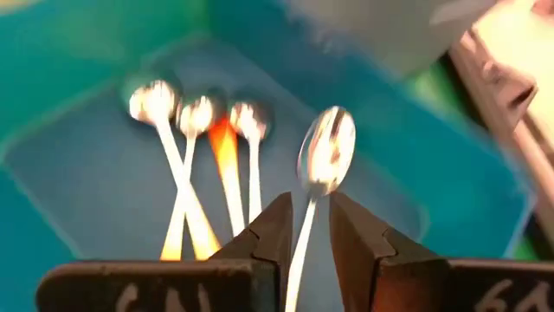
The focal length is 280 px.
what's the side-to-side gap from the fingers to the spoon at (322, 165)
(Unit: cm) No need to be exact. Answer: Approximately 2 cm right.
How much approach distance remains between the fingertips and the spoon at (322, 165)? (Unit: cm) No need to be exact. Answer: Close to 8 cm.
